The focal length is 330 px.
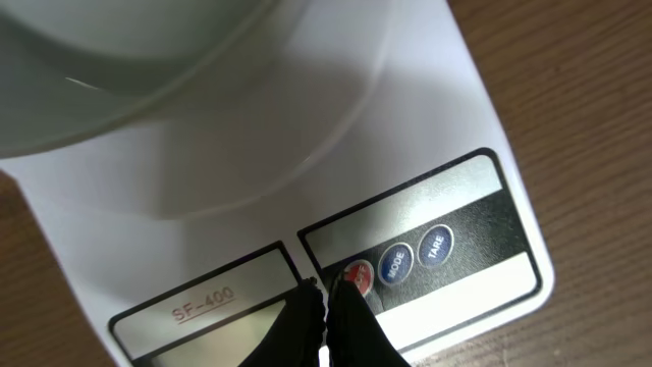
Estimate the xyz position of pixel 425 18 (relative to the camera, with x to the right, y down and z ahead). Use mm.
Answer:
(30, -51, 101)

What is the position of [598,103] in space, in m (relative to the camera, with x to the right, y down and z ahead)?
(0.102, -0.030, 0.123)

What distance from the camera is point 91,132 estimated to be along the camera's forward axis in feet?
0.29

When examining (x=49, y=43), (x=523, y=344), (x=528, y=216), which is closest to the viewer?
(x=49, y=43)

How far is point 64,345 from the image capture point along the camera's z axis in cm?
13.7

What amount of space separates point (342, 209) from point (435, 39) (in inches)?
2.37

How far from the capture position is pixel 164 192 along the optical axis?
0.10 meters

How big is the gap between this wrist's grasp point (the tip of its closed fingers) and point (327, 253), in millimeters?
18

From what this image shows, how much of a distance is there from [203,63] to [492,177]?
3.68 inches

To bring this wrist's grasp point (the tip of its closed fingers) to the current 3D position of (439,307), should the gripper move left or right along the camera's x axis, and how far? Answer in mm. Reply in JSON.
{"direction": "right", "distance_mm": 39}

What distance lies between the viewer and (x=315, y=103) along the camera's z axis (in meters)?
0.10

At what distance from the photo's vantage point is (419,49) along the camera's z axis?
101 mm

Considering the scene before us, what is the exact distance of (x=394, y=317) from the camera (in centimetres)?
11.4

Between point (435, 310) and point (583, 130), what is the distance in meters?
0.09

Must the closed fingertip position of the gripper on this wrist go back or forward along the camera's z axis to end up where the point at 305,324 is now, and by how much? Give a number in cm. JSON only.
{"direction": "back", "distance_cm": 2.7}

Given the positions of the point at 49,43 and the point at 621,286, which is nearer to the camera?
the point at 49,43

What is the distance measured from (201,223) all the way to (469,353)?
0.375 ft

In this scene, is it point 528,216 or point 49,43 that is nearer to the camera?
point 49,43

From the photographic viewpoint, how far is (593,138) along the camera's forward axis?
12.4 centimetres

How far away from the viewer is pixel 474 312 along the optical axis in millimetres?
114

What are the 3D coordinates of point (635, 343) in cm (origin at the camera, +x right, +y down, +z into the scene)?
(12.0, 6.2, 12.9)

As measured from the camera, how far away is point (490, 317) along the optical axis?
0.377 feet

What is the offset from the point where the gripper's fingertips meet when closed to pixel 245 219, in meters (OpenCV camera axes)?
(-0.026, -0.022, 0.011)

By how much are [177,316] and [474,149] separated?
0.371 ft

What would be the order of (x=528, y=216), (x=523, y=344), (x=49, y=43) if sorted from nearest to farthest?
(x=49, y=43), (x=528, y=216), (x=523, y=344)

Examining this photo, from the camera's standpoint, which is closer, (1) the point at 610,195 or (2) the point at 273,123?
(2) the point at 273,123

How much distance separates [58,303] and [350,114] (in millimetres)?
142
